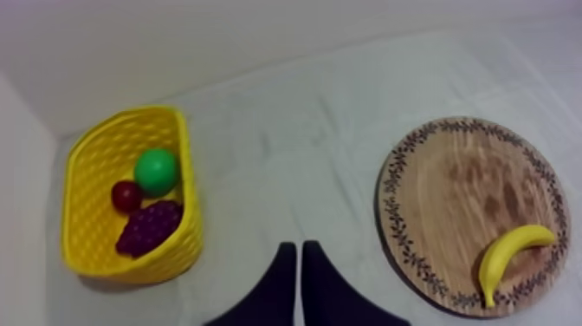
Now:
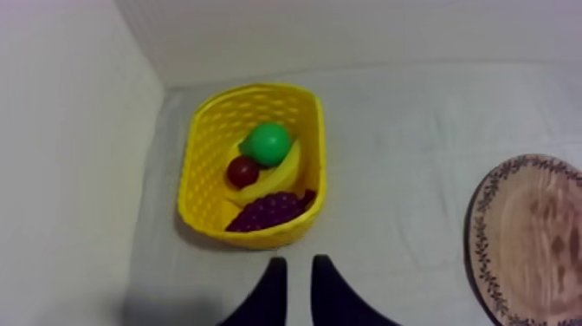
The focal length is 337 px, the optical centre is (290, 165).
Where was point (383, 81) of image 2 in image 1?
[261, 82]
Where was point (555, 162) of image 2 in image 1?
[468, 122]
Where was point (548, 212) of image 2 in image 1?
[472, 175]
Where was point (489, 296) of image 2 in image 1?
[421, 279]
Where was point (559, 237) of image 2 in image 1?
[490, 197]
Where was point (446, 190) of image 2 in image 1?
[346, 178]
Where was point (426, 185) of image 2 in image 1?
[322, 178]
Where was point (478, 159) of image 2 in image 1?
[377, 136]
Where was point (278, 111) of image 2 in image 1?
[152, 136]
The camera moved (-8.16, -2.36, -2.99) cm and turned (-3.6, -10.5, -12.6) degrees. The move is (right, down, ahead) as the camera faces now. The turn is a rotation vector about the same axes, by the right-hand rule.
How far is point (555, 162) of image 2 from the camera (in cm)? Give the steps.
Same point in image 1: (468, 122)
Lens distortion: too large to triangulate
Depth ≈ 45.3 cm
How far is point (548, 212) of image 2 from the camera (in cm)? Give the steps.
Same point in image 1: (472, 175)
Lens distortion: too large to triangulate
Depth ≈ 42.1 cm
